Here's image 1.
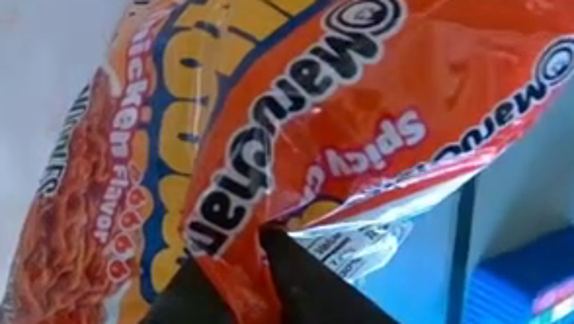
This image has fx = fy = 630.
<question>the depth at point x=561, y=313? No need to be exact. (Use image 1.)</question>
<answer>In camera coordinates, point x=561, y=313 has a depth of 2.1 m.</answer>
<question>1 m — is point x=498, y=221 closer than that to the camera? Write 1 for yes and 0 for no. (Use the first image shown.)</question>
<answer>0</answer>
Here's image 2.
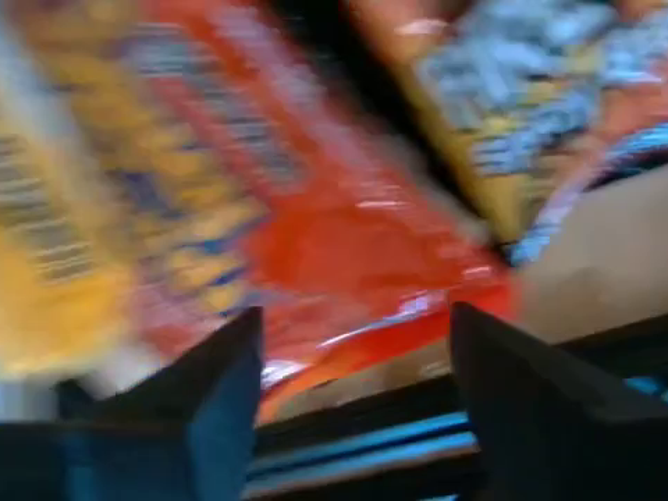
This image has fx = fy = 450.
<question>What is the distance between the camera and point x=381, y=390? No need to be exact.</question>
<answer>The estimated depth of point x=381, y=390 from the camera is 0.2 m.</answer>
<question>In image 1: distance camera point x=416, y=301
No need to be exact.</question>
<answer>The distance between the lens and point x=416, y=301 is 1.9 m.</answer>
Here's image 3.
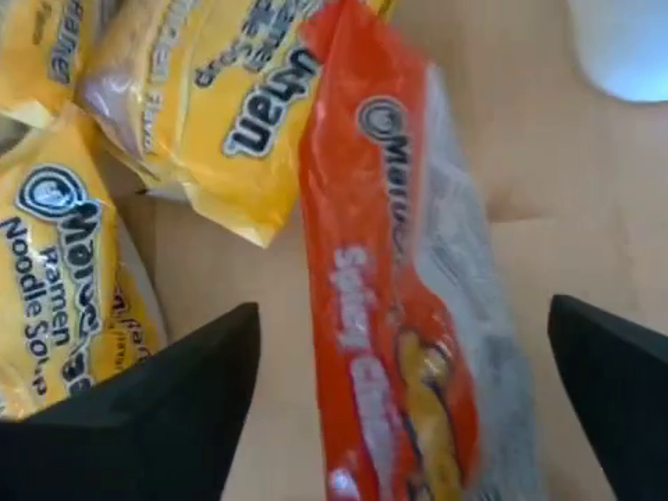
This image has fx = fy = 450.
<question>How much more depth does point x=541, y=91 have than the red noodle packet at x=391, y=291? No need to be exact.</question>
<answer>From the viewpoint, point x=541, y=91 is farther than the red noodle packet at x=391, y=291 by approximately 0.1 m.</answer>
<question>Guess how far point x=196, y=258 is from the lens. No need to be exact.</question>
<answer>In camera coordinates, point x=196, y=258 has a depth of 0.2 m.</answer>
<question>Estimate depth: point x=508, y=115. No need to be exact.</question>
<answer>Seen from the camera, point x=508, y=115 lies at a depth of 0.2 m.</answer>
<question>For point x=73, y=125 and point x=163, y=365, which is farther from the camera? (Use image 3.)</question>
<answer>Between point x=73, y=125 and point x=163, y=365, the greater distance from the camera belongs to point x=73, y=125.</answer>
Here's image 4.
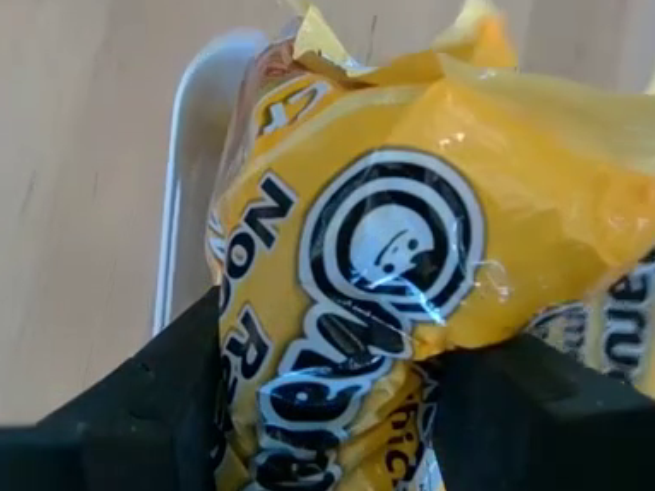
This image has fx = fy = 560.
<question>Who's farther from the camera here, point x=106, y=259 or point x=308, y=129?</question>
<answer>Measured from the camera, the farther of point x=106, y=259 and point x=308, y=129 is point x=106, y=259.</answer>
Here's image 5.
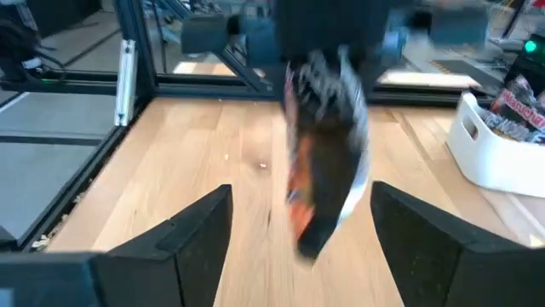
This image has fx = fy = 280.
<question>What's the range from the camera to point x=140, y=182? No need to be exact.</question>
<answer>From the look of it, point x=140, y=182 is 0.4 m from the camera.</answer>
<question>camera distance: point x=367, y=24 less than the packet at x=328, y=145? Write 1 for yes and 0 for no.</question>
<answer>1</answer>
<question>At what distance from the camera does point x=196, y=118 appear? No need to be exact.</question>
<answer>The photo places point x=196, y=118 at a depth of 0.5 m.</answer>
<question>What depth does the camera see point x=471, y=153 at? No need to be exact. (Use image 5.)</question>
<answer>From the lens, point x=471, y=153 is about 0.4 m away.</answer>
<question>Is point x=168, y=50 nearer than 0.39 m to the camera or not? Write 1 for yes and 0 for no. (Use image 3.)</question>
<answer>1</answer>
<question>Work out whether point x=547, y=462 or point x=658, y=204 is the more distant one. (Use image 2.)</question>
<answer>Of the pair point x=547, y=462 and point x=658, y=204, the one farther out is point x=658, y=204.</answer>
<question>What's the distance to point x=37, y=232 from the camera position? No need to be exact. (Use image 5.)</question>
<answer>Measured from the camera, point x=37, y=232 is 0.3 m away.</answer>
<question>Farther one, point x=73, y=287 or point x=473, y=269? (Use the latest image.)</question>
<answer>Comparing how far point x=73, y=287 and point x=473, y=269 are from the camera, the farther is point x=473, y=269.</answer>
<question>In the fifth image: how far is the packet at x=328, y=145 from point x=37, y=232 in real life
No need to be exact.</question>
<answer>Taking depth into account, point x=37, y=232 and the packet at x=328, y=145 are 0.3 m apart.</answer>
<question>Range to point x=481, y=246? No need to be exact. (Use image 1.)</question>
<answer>The range from the camera to point x=481, y=246 is 2.0 m.</answer>
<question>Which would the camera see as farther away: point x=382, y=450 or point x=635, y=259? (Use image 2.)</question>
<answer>Of point x=382, y=450 and point x=635, y=259, the one with the larger depth is point x=382, y=450.</answer>
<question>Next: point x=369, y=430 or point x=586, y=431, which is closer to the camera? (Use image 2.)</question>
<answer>Of the two, point x=369, y=430 and point x=586, y=431, the one nearest the camera is point x=586, y=431.</answer>
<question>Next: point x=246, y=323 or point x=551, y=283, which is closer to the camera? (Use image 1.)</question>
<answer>Of point x=246, y=323 and point x=551, y=283, the one in front from the camera's view is point x=246, y=323.</answer>
